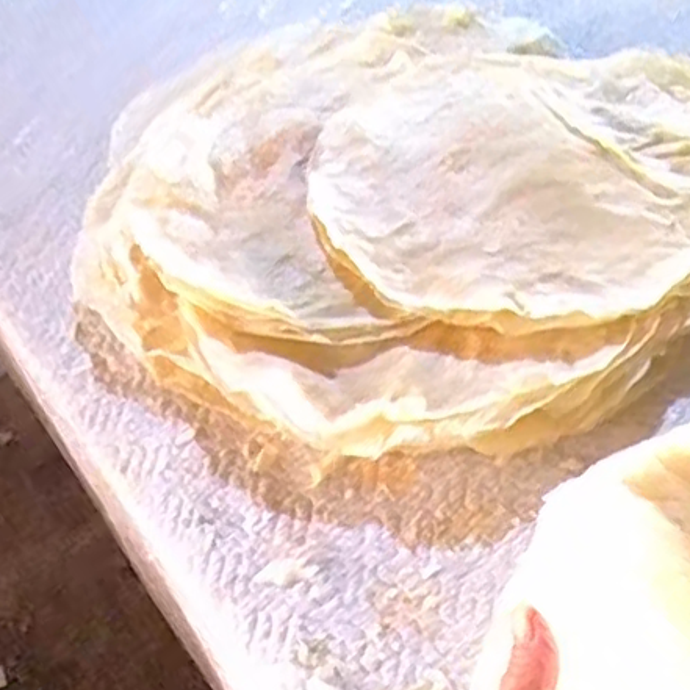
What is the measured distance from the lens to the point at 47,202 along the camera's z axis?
92.5 centimetres

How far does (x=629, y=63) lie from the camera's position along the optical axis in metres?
0.90

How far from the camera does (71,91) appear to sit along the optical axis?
110.1cm

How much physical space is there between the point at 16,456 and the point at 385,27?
1.21 metres

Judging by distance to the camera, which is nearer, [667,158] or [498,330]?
[498,330]

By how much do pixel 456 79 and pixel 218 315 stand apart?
0.35 metres

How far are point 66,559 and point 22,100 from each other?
910mm

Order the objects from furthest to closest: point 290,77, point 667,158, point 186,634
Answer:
point 290,77 → point 667,158 → point 186,634

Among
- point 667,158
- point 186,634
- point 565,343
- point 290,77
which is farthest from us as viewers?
point 290,77

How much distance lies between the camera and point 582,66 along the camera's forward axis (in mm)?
902

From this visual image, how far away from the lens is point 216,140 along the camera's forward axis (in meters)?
0.86

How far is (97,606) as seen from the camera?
163.0 centimetres

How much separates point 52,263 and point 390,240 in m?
0.36

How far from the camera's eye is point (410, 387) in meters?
0.64

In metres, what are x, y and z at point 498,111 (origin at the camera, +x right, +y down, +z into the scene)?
(0.141, -0.213, 0.820)

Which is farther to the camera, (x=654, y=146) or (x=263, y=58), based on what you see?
(x=263, y=58)

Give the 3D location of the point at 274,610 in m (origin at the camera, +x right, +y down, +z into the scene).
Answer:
(-0.047, 0.178, 0.581)

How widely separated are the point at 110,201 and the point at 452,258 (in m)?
0.38

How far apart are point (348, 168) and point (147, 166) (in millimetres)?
197

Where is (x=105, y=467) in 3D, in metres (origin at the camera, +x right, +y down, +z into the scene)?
(-0.191, 0.098, 0.705)

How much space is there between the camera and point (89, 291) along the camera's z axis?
81.6cm

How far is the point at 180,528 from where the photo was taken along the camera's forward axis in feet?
2.11

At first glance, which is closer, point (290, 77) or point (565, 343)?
point (565, 343)
